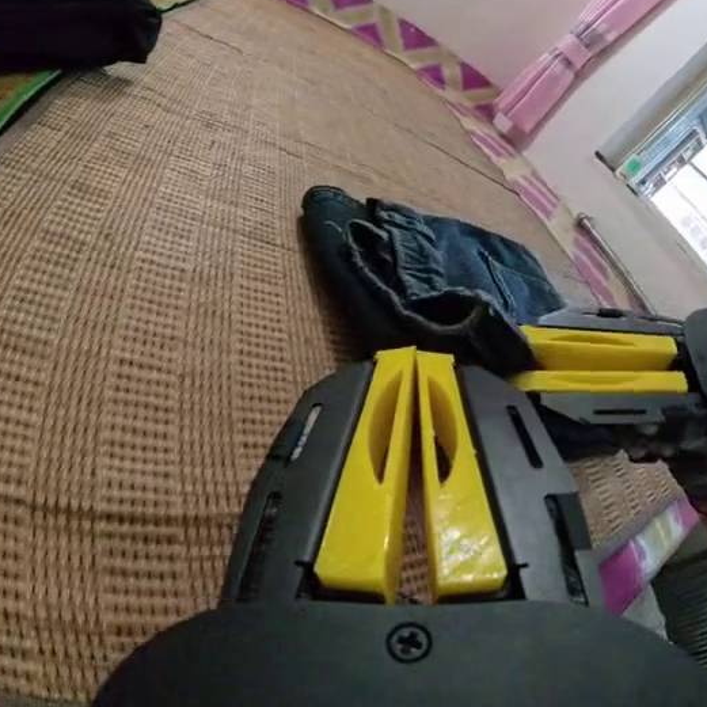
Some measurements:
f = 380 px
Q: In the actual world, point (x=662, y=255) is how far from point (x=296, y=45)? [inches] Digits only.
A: 54.1
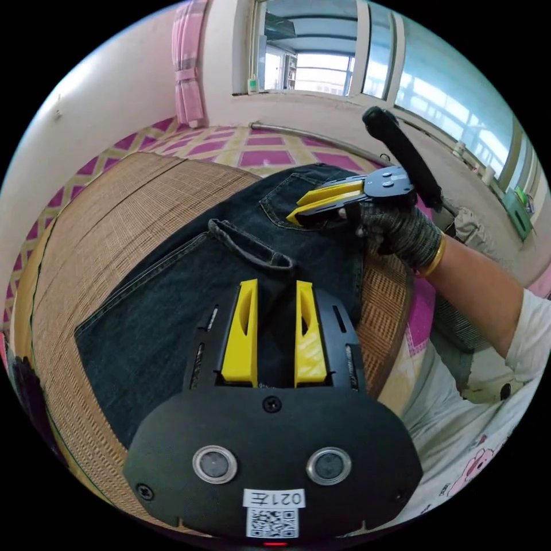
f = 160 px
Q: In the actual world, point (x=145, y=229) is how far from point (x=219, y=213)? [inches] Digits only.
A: 5.5
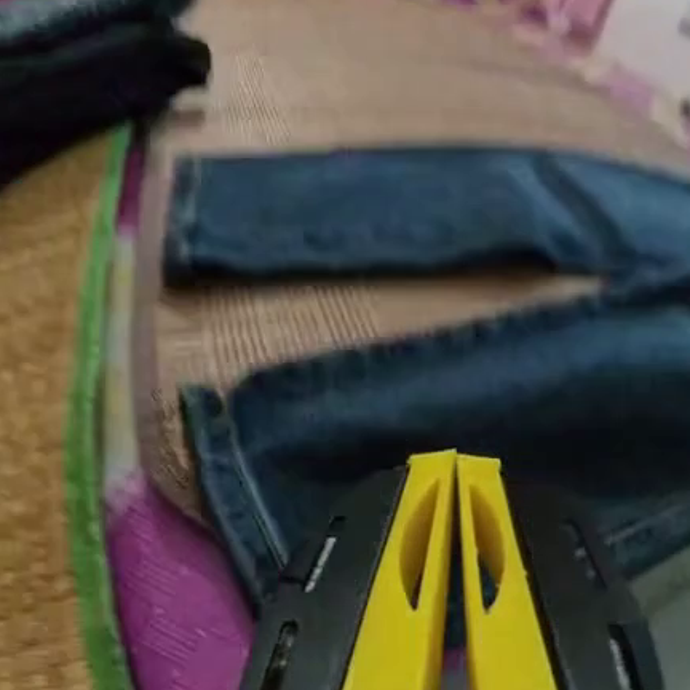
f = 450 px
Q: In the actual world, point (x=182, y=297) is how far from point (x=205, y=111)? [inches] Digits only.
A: 12.0
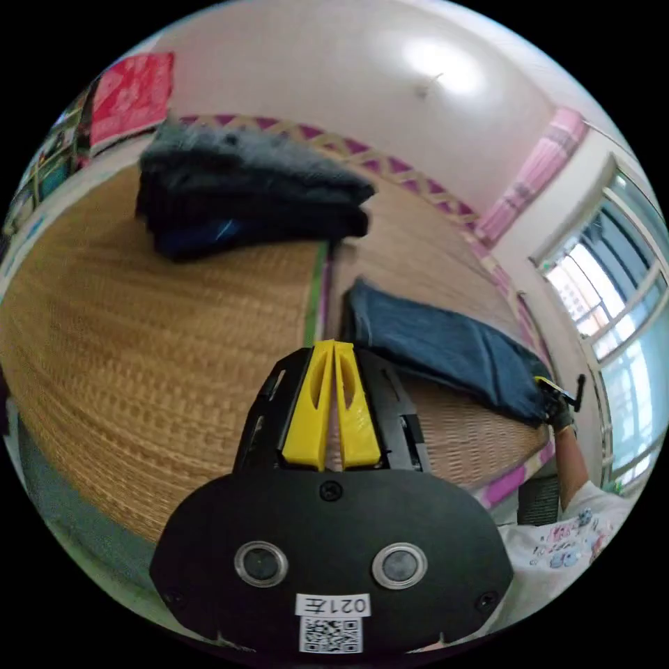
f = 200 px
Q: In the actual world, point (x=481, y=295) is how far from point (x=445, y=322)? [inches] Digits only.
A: 14.8
